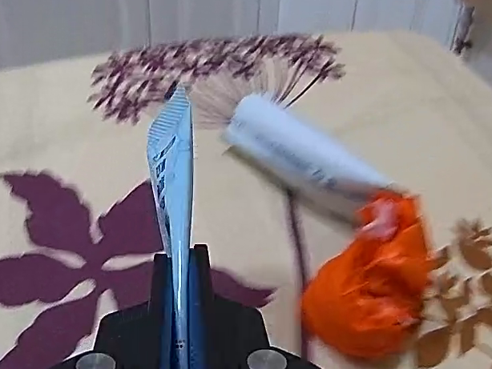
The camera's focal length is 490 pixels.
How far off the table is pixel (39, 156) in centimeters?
0.0
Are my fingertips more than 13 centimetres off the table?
no
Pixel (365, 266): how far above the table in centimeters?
3.1
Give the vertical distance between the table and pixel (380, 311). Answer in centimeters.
2.9
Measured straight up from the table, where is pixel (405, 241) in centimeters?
3.5
